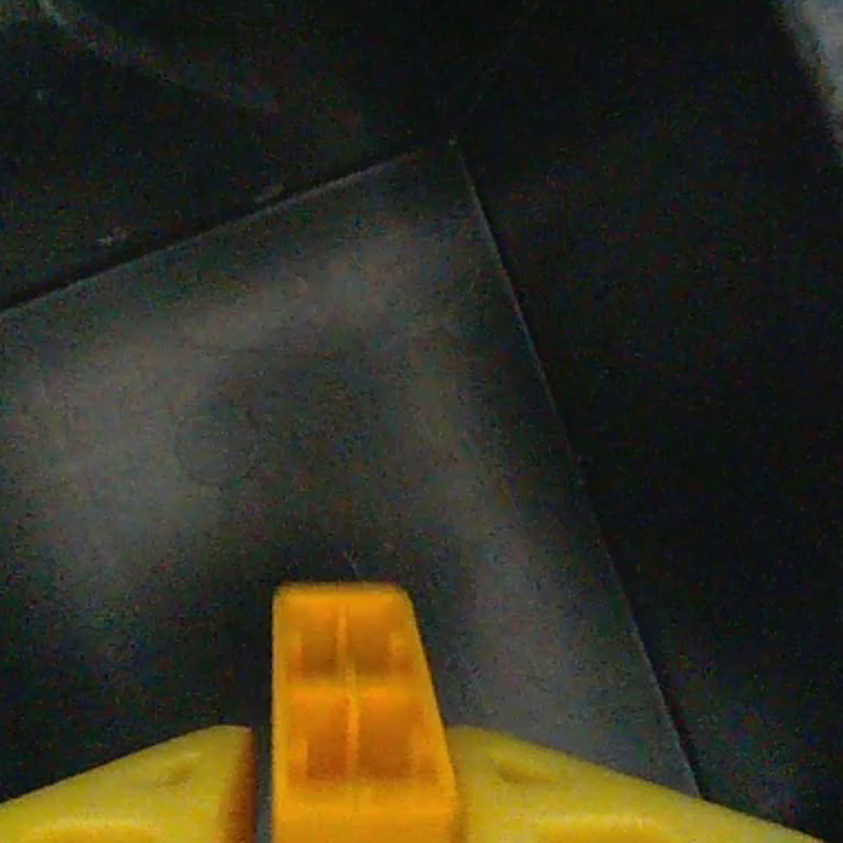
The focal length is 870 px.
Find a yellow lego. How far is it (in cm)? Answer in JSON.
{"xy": [363, 782], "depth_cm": 7.6}
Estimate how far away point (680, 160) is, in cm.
7.1
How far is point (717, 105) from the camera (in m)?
0.06
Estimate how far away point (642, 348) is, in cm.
9.2
